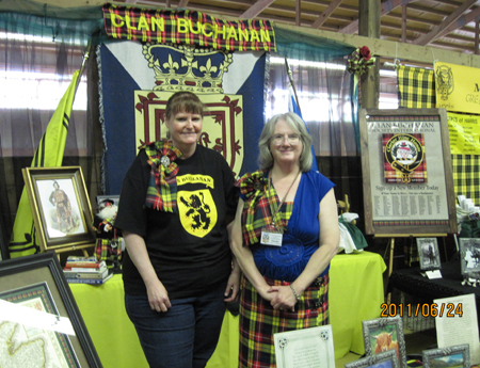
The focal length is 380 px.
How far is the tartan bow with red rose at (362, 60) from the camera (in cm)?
297.7
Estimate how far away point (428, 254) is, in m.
2.420
